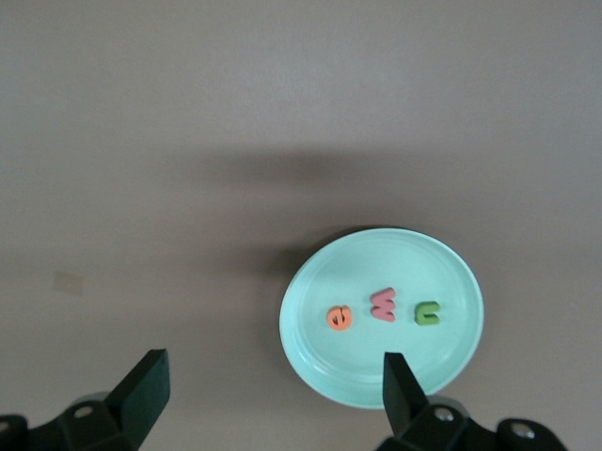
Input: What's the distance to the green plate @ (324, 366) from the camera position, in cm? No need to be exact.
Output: 38
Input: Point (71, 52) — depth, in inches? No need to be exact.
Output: 12
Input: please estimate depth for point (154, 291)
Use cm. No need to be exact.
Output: 38
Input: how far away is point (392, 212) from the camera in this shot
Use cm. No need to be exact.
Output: 35
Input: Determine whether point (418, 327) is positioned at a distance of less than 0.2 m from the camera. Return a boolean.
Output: False
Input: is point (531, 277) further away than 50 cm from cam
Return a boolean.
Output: False
